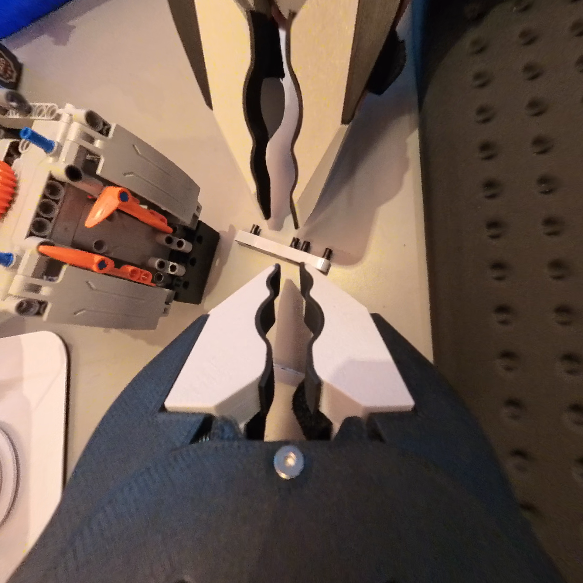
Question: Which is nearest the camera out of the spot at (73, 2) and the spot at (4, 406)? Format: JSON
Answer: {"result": "spot at (4, 406)"}

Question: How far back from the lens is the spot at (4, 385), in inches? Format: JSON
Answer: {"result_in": 8.4}

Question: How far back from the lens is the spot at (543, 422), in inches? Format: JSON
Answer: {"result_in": 4.3}

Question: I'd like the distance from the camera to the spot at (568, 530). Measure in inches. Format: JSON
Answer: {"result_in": 4.0}

